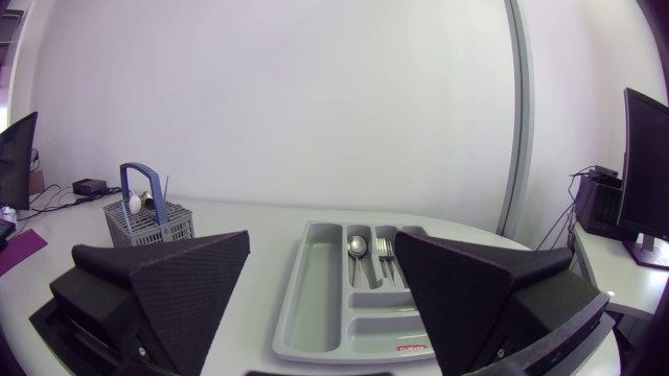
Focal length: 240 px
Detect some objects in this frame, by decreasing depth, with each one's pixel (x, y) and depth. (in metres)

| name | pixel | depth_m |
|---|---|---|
| metal spoon | [356, 245] | 0.513 |
| metal fork | [383, 251] | 0.503 |
| metal fork | [397, 280] | 0.410 |
| gray cutlery tray | [323, 319] | 0.316 |

